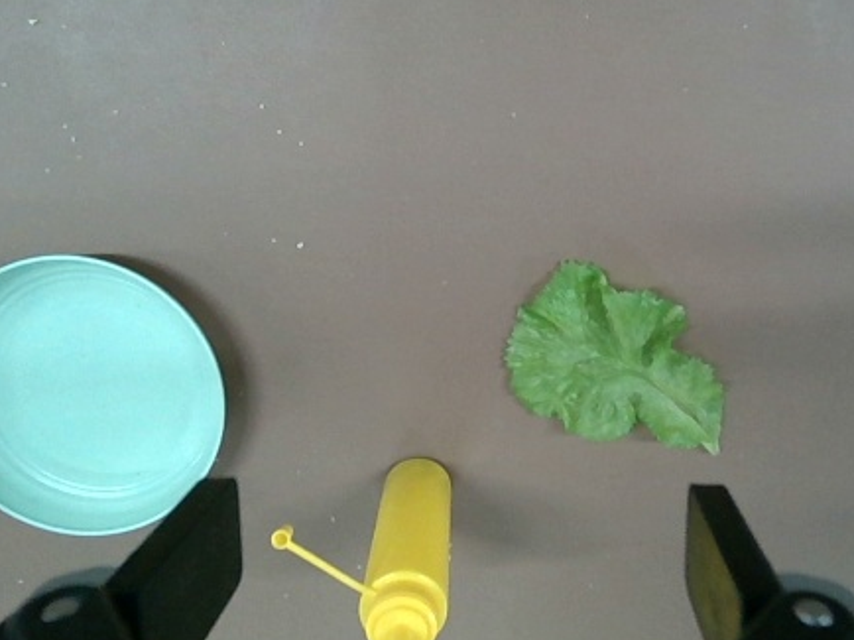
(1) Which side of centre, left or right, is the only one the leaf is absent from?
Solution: left
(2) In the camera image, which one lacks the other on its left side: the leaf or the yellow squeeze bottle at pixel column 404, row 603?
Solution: the yellow squeeze bottle
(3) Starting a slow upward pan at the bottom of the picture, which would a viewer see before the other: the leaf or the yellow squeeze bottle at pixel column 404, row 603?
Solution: the yellow squeeze bottle
